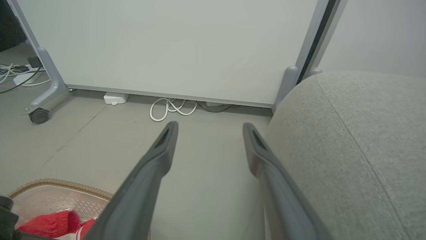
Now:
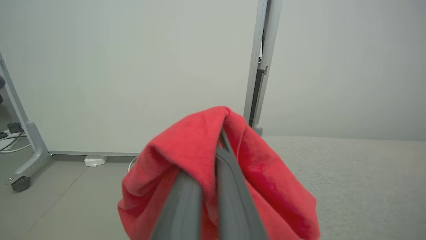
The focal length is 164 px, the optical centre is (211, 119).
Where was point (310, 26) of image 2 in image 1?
out of view
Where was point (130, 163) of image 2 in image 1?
[152, 104]
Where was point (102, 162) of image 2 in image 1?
[123, 100]
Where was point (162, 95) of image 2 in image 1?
[193, 14]
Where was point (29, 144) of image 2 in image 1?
[49, 78]
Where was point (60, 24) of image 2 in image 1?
out of view
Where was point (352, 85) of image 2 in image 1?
out of view
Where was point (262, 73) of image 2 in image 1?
out of view
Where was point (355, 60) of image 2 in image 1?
out of view
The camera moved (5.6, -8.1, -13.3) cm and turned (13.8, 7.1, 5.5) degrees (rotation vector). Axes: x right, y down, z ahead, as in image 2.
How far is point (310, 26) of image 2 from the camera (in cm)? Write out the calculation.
Same point in image 1: out of view, so can't triangulate
Estimated depth ~ 54.6 cm
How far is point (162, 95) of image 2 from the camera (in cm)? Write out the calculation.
Same point in image 1: (193, 14)
Lens distortion: small
Corrected for the turn = (193, 14) rotated by (-13.8, -7.1, -5.5) degrees = (168, 64)
Shift in y = 64 - 95 = -31 px
Pixels from centre = 64 - 119 = -55 px
Depth = (focal length * move down - pixels from centre * move ahead) / shift = (164 * (-8.1) - (-55) * (-13.3)) / (-31) = (-1328.4 - 731.5) / (-31) = -2059.9 / (-31) = 66.4 cm
